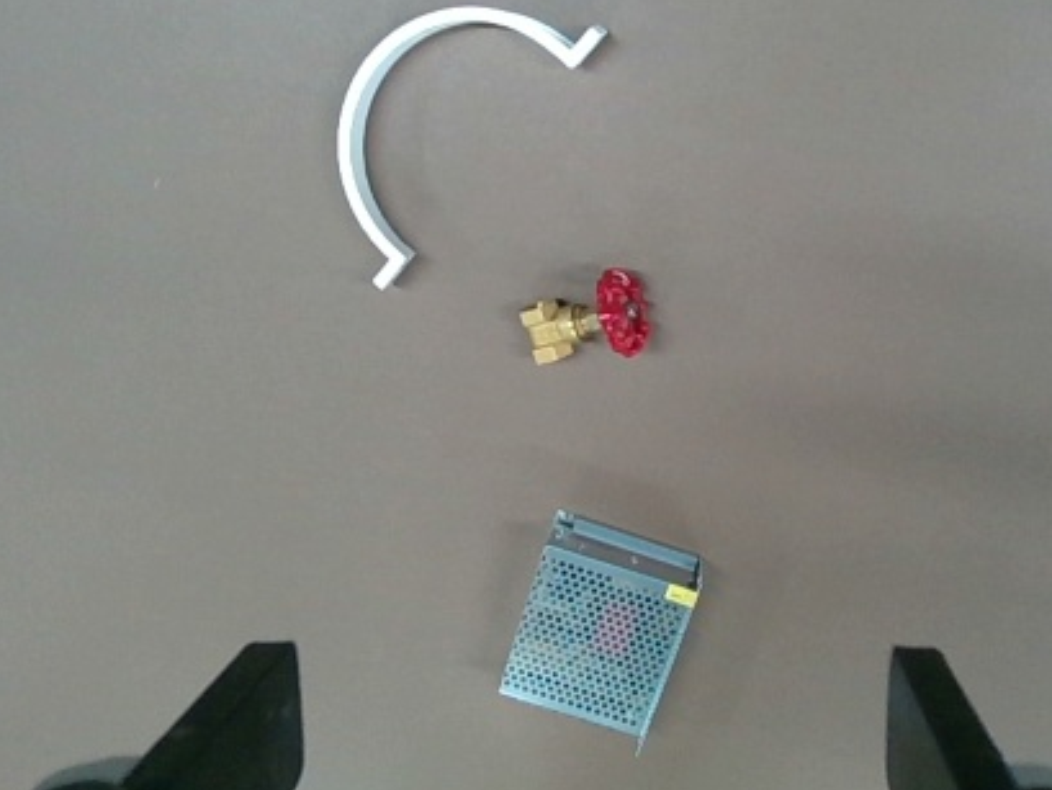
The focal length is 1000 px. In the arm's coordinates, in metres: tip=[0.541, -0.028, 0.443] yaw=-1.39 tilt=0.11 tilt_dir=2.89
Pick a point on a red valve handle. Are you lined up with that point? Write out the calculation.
Red valve handle: at (623, 307)
Where the gripper would land: (672, 289)
Gap right in the picture ≈ -0.027 m
Gap up in the picture ≈ -0.004 m
Picture right, in the arm's axes = (cos(yaw), sin(yaw)) = (cos(-1.39), sin(-1.39)) = (0.180, -0.984)
Picture up, in the arm's axes = (-sin(yaw), cos(yaw)) = (0.984, 0.180)
Move = gap right * picture right + gap up * picture up = -0.027 * (0.180, -0.984) + (-0.004) * (0.984, 0.180) = (-0.009, 0.026) m
Goal = tip + move = (0.541, -0.028) + (-0.009, 0.026) = (0.532, -0.002) m
Distance to move = sqrt((-0.009)^2 + 0.026^2) = 0.028 m
Lined up (within 0.02 m)? 0.028 >= 0.02, so no
